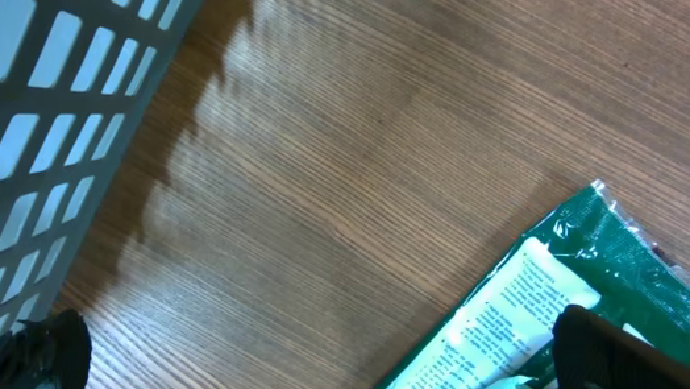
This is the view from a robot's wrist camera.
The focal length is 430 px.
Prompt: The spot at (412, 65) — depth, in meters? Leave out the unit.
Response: 0.249

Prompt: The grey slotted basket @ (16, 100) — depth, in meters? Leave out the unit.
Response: 0.141

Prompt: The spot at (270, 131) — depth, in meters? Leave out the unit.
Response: 0.259

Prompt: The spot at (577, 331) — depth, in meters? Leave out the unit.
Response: 0.084

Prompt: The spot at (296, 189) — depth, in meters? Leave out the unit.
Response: 0.262

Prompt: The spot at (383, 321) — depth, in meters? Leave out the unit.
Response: 0.269

